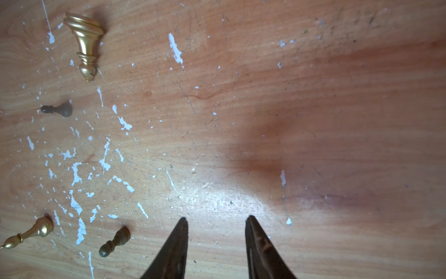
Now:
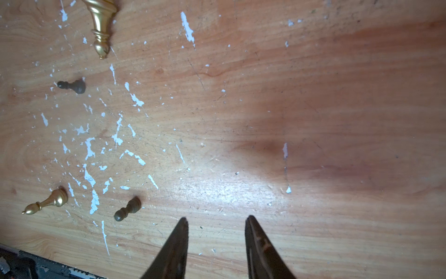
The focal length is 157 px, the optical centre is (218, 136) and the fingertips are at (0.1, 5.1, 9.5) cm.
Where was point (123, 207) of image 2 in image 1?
[110, 240]
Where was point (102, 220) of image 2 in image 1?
[89, 252]
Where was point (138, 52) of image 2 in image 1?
[125, 74]
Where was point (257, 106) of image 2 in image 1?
[250, 130]
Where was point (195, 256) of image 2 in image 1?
out of view
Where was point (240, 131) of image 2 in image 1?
[233, 156]
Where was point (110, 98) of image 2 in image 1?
[97, 121]
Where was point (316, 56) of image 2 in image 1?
[312, 77]
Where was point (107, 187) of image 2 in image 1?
[94, 215]
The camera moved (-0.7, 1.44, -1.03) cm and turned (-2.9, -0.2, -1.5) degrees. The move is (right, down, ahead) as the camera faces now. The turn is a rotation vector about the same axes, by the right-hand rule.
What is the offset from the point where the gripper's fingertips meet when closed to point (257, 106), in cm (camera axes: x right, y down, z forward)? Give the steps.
In image 1: (250, 130)
Lens distortion: small, but non-square pixels can throw off triangulation
Estimated depth: about 13.9 cm
Right of the camera: about 3.5 cm
Down from the camera: about -2.4 cm
Offset = (right, down, depth) - fingertips = (3.5, -2.4, 13.9) - (0.1, 5.1, 9.5) = (3.4, -7.5, 4.4) cm
If I closed now, would that point be between the fingertips? no
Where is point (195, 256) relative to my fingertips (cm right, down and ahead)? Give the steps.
In image 1: out of view, so can't triangulate
Estimated depth: about 18.1 cm
Right of the camera: about -2.6 cm
Down from the camera: about 13.0 cm
Offset = (right, down, depth) - fingertips = (-2.6, 13.0, 18.1) - (0.1, 5.1, 9.5) = (-2.7, 7.9, 8.6) cm
If I closed now, would that point be between the fingertips? no
